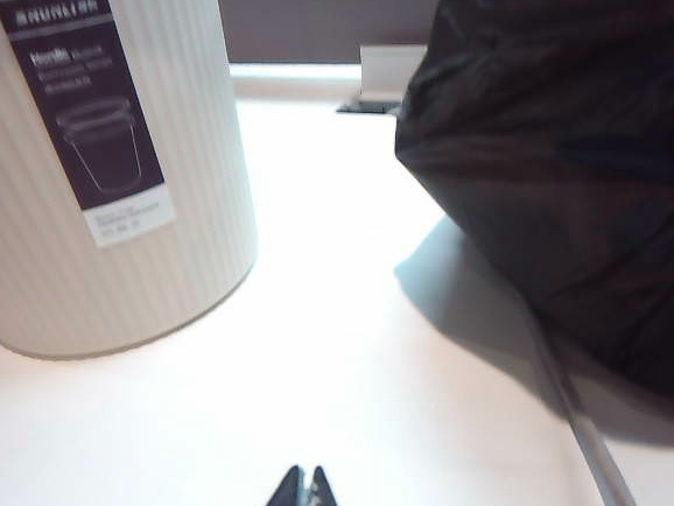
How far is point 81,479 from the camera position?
0.252 m

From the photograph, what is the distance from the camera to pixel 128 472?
0.251m

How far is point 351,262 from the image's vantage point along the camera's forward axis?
37.6 centimetres

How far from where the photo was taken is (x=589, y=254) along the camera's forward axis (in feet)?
0.756

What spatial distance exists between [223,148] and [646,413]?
26.3cm

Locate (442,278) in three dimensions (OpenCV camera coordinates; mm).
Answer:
(70, 17, 347)

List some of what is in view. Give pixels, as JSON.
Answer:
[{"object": "grey cable", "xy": [590, 449]}]

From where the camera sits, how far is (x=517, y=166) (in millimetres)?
229

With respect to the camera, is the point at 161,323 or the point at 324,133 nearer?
the point at 161,323

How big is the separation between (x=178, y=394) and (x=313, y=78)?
1.960ft

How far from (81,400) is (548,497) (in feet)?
0.795

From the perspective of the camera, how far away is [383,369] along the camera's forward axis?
28.5 centimetres

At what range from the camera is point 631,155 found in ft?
0.634

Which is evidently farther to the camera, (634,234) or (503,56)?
(634,234)

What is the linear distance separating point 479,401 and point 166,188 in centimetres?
19.7

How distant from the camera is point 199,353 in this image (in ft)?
1.036

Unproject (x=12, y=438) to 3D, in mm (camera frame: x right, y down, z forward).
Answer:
(-168, 96, 279)
